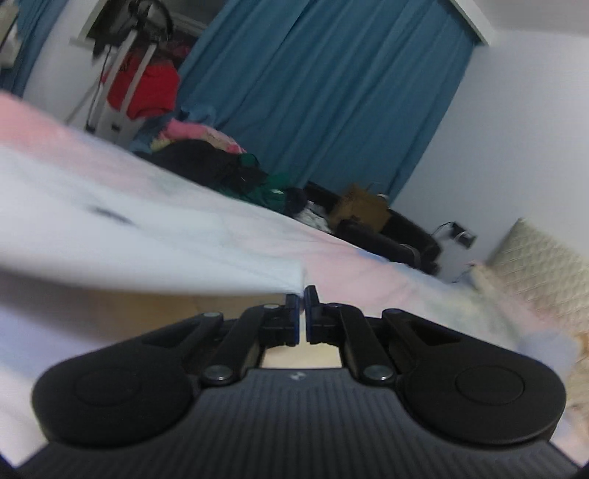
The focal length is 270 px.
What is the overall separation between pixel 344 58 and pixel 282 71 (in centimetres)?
40.6

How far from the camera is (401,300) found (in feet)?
1.562

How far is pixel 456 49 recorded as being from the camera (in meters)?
1.624

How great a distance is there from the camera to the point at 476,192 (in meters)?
1.443

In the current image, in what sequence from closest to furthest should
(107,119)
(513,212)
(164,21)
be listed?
(164,21), (107,119), (513,212)

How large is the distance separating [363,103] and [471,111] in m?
0.859

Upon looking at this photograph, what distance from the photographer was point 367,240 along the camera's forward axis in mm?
1142

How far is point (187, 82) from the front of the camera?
1.253 meters

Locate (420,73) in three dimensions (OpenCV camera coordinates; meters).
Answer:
(0.887, -1.175, 1.647)

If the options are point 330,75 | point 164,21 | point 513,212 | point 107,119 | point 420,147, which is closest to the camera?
point 164,21

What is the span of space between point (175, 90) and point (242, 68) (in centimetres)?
47.1

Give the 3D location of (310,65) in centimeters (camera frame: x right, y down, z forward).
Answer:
(5.6, -100.1, 143.3)

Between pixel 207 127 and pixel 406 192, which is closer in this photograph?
pixel 207 127

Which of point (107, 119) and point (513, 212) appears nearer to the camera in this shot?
point (107, 119)

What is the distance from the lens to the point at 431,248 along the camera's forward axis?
1.480 metres

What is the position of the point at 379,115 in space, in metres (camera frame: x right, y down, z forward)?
(0.539, -0.800, 1.713)

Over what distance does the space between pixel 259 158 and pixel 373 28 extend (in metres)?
1.188

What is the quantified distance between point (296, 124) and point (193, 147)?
777 millimetres

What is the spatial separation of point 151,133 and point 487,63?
2461 millimetres

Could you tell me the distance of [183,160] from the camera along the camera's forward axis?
37.96 inches

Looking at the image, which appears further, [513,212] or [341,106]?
[341,106]

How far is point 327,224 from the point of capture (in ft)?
4.860

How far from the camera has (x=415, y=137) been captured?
6.181 ft
